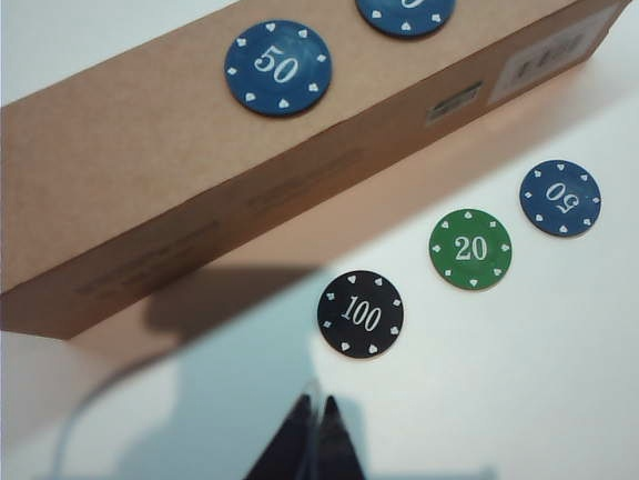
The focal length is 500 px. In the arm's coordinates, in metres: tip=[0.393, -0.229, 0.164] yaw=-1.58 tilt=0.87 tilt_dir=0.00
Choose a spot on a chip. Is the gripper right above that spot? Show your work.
Chip: at (361, 312)
Spot straight below the gripper: (343, 412)
Offset right in the image ≈ 0.007 m
Offset up in the image ≈ 0.041 m
Image right, in the arm's axes = (cos(yaw), sin(yaw)) = (cos(-1.58), sin(-1.58)) = (-0.009, -1.000)
Image up, in the arm's axes = (-sin(yaw), cos(yaw)) = (1.000, -0.009)
Move = offset right * image right + offset up * image up = 0.007 * (-0.009, -1.000) + 0.041 * (1.000, -0.009) = (0.041, -0.007) m
Target = tip + move = (0.393, -0.229) + (0.041, -0.007) = (0.434, -0.236) m
Distance to move = sqrt(0.041^2 + (-0.007)^2) = 0.042 m
Lined up (within 0.02 m)? 0.042 >= 0.02, so no
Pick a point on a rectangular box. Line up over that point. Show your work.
Rectangular box: at (166, 180)
Spot straight below the gripper: (343, 412)
Offset right in the image ≈ -0.060 m
Offset up in the image ≈ 0.072 m
Image right, in the arm's axes = (cos(yaw), sin(yaw)) = (cos(-1.58), sin(-1.58)) = (-0.009, -1.000)
Image up, in the arm's axes = (-sin(yaw), cos(yaw)) = (1.000, -0.009)
Move = offset right * image right + offset up * image up = -0.060 * (-0.009, -1.000) + 0.072 * (1.000, -0.009) = (0.073, 0.059) m
Target = tip + move = (0.393, -0.229) + (0.073, 0.059) = (0.466, -0.170) m
Distance to move = sqrt(0.073^2 + 0.059^2) = 0.094 m
Lined up to begin with (within 0.02 m)? 0.094 >= 0.02, so no
